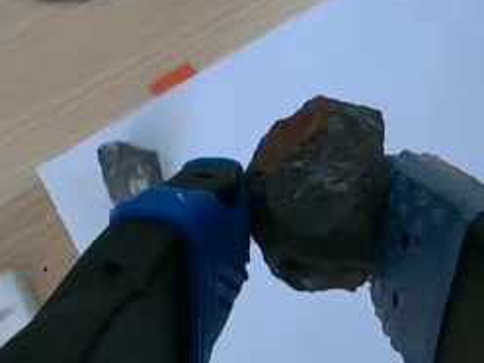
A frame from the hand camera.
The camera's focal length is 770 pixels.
**Question:** Is the dark mineral seen at x=319, y=172 small enough across to fit a 2.3in opening?
A) Yes
B) No
**Answer:** A

**Question:** Checking: how far is the dark mineral seen at x=319, y=172 from my camera right now?
A) 3in
B) 5in
**Answer:** B

